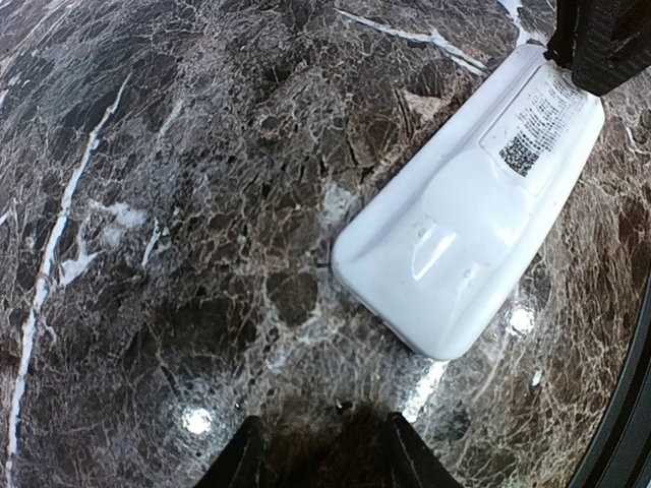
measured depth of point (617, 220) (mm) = 110
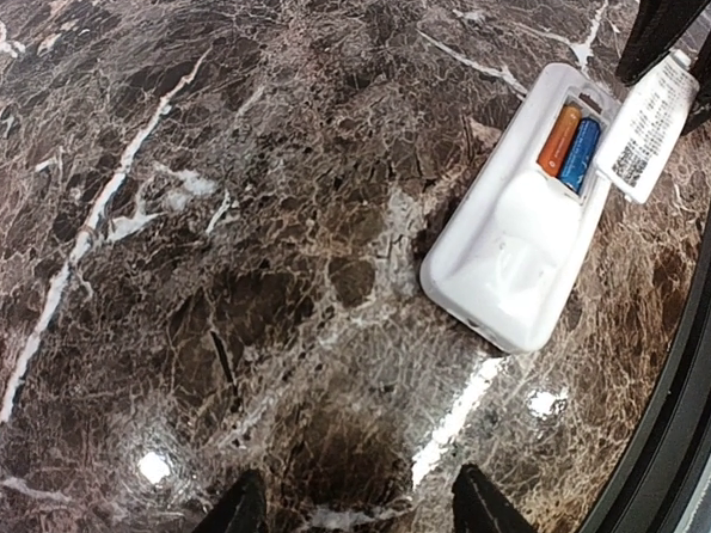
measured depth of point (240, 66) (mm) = 155
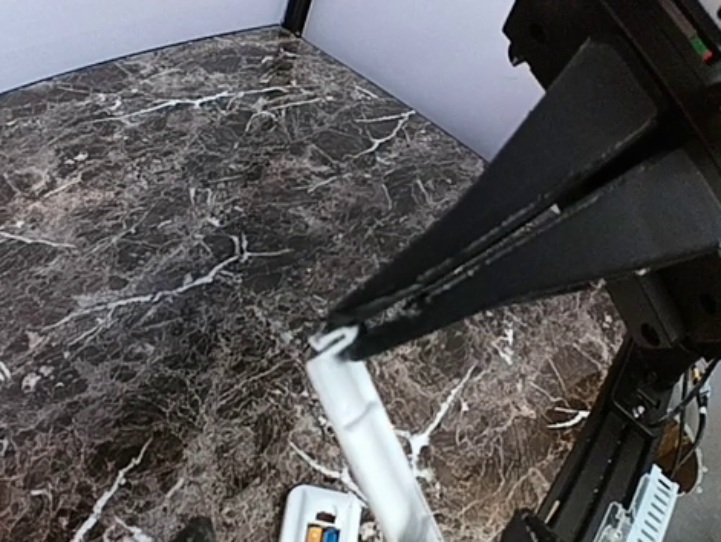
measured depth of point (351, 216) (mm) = 538
